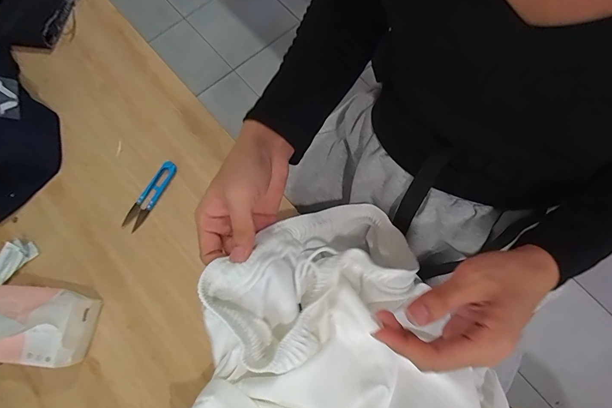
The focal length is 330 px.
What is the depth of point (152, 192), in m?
0.50
